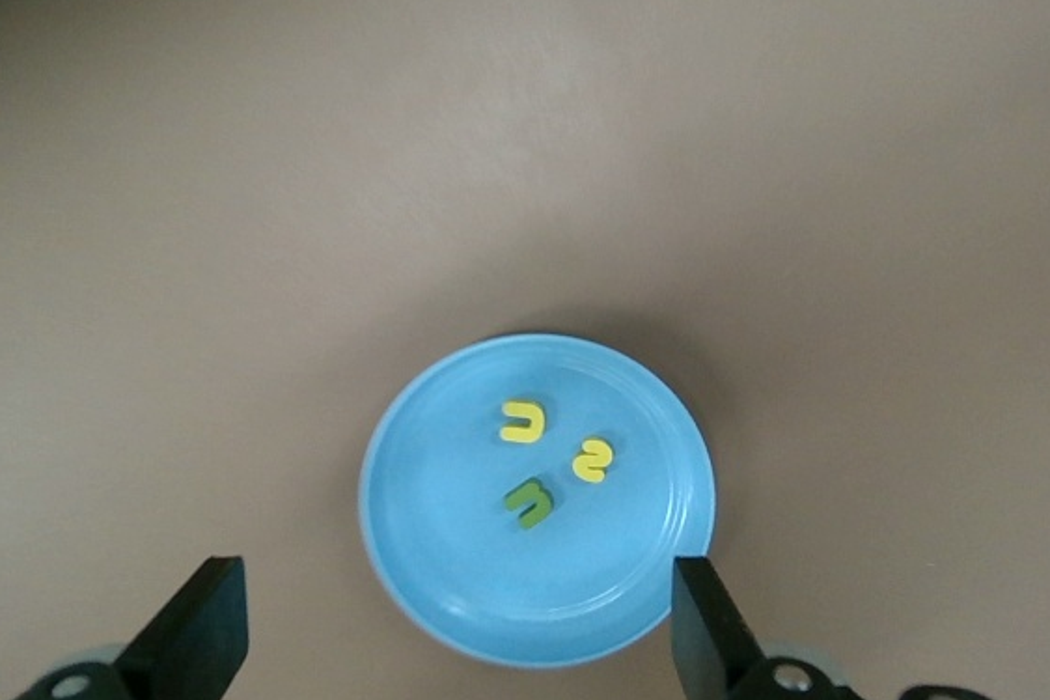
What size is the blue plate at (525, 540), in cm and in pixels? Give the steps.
Real size ≈ 19.8 cm
Edge pixels: (360, 501), (713, 501)
Apparent size = 713 - 360 = 353 px
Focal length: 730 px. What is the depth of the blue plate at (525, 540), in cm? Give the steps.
Depth = focal length · real size / apparent size = 730 · 19.8 / 353 = 40.9 cm
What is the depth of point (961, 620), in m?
0.434
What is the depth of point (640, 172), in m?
0.403
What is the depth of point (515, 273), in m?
0.413
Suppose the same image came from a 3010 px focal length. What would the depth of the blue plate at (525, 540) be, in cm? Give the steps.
Depth = focal length · real size / apparent size = 3010 · 19.8 / 353 = 168.8 cm
